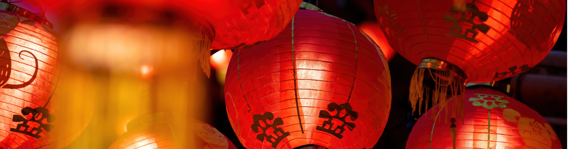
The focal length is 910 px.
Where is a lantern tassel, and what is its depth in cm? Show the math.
Location: (437, 86)
Opposite edges: (411, 79), (463, 91)
Size in pixels = √((463 − 411)² + (91 − 79)²) = 53 px
Actual size ≈ 8.6 cm
Depth = focal length × actual size ÷ size in pixels = 910 × 8.6 ÷ 53 = 147.7 cm
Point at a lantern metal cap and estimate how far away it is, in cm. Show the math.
Location: (441, 66)
Opposite edges: (420, 61), (467, 76)
Size in pixels = √((467 − 420)² + (76 − 61)²) = 49 px
Actual size ≈ 7.8 cm
Depth = focal length × actual size ÷ size in pixels = 910 × 7.8 ÷ 49 = 144.9 cm
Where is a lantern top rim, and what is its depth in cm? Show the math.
Location: (494, 86)
Opposite edges: (465, 84), (510, 88)
Size in pixels = √((510 − 465)² + (88 − 84)²) = 45 px
Actual size ≈ 8.9 cm
Depth = focal length × actual size ÷ size in pixels = 910 × 8.9 ÷ 45 = 180.0 cm
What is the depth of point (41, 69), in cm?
139.5
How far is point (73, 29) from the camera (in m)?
1.132
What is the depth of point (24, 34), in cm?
141.0
